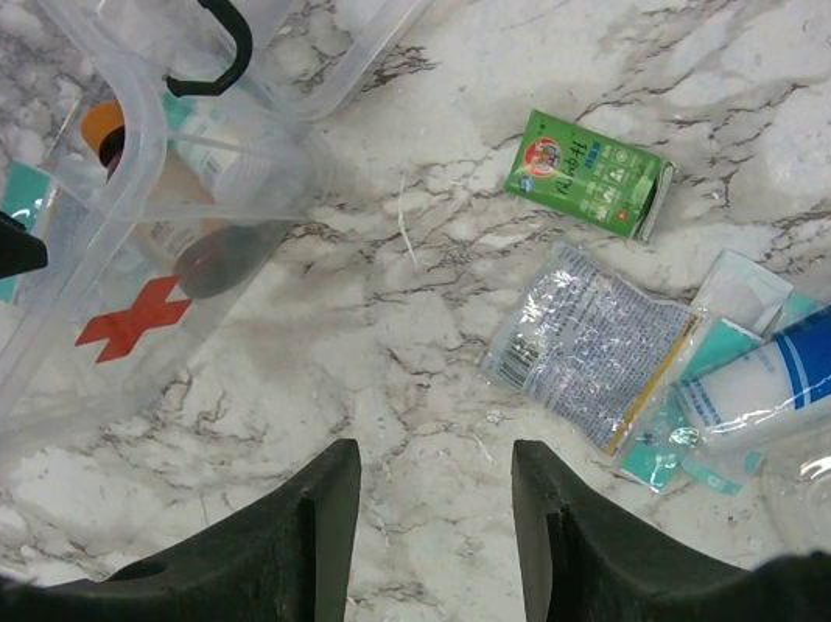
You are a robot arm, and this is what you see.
Looking through the camera, the red cross at 151,311 is about 280 mm away.
The width of the green carton at 593,178 is 31 mm.
The z-distance from the camera to the green carton at 593,178 is 239 mm.
At full length, the green carton at 593,178 measures close to 60 mm.
Measured in 3D, the distance from the green carton at 593,178 to the red cross at 151,311 is 204 mm.
